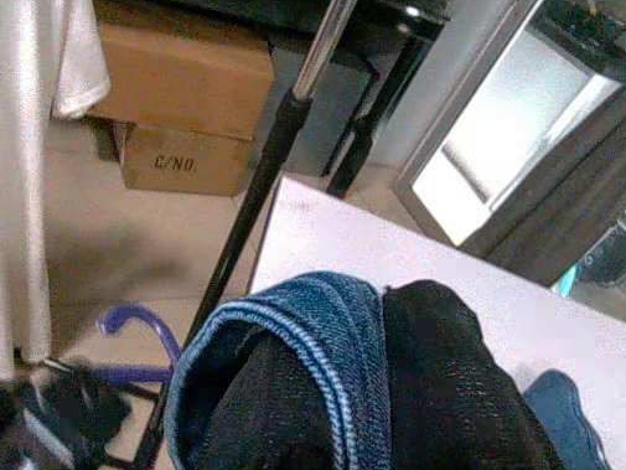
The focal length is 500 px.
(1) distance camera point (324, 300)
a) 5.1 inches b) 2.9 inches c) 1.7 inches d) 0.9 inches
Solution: b)
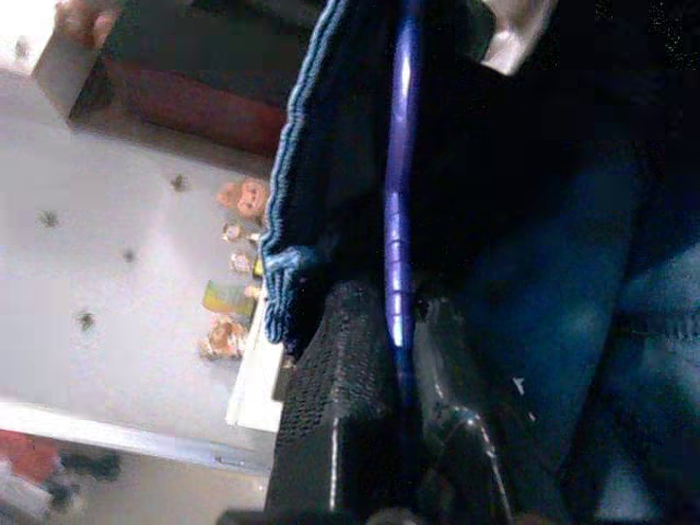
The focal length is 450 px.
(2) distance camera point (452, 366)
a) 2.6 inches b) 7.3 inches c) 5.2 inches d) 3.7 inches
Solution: a)
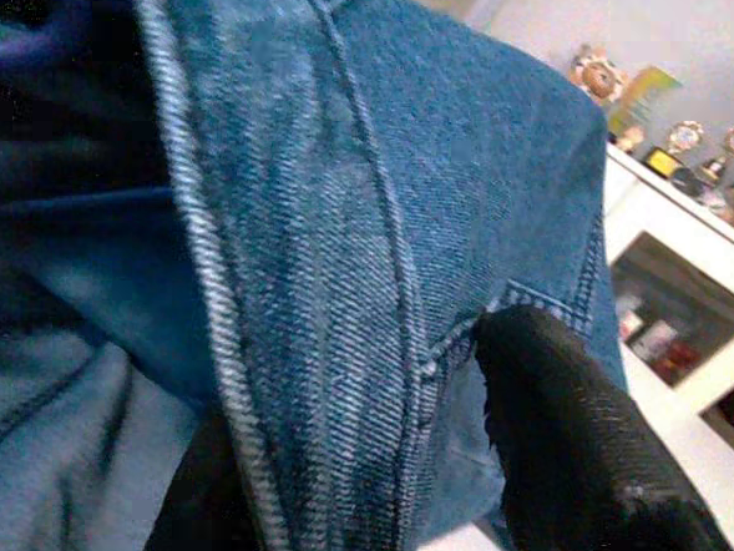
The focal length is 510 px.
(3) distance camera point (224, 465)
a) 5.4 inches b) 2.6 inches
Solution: b)
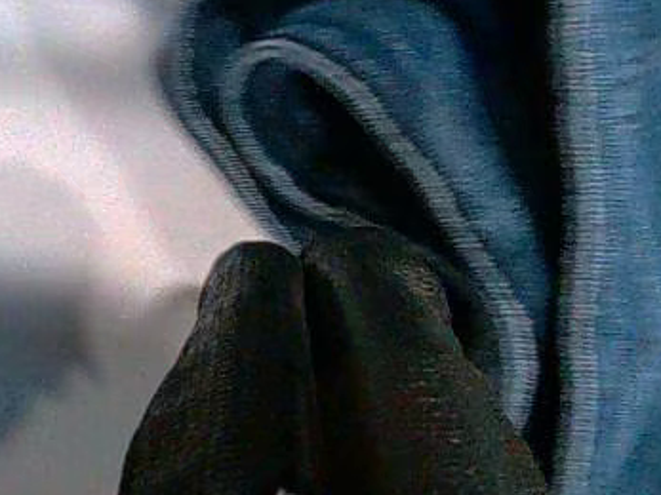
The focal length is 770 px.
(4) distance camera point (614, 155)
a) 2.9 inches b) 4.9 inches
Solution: b)
